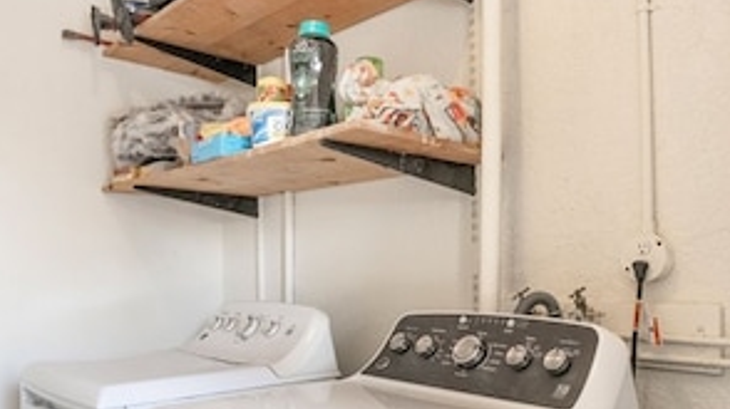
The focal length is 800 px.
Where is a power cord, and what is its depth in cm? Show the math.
Location: (639, 296)
Edge pixels: (634, 373), (641, 259)
Size in pixels = √((641 − 634)² + (373 − 259)²) = 114 px
Real size ≈ 21.4 cm
Depth = focal length × real size / size in pixels = 800 × 21.4 / 114 = 150.2 cm
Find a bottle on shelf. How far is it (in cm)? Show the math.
Location: (314, 75)
Edge pixels: (309, 130), (314, 21)
Size in pixels = √((314 − 309)² + (130 − 21)²) = 109 px
Real size ≈ 23.7 cm
Depth = focal length × real size / size in pixels = 800 × 23.7 / 109 = 173.9 cm
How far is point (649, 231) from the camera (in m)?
1.502
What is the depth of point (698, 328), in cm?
145.0
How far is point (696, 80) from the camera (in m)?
1.451
